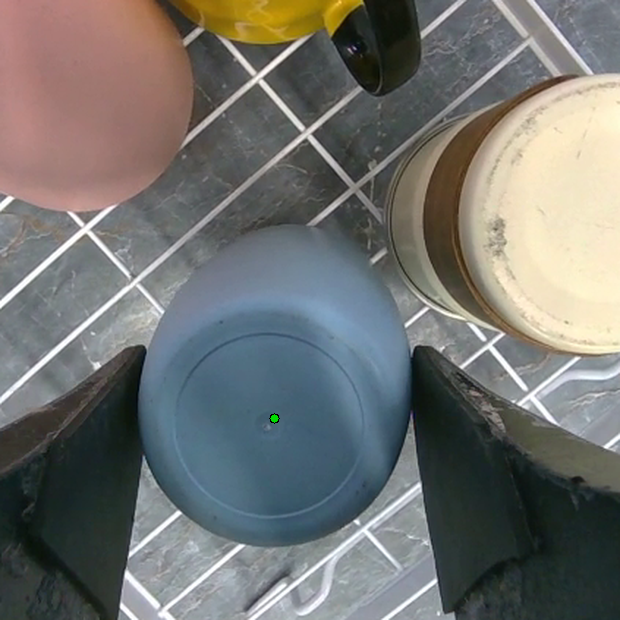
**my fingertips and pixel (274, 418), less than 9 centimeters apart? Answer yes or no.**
yes

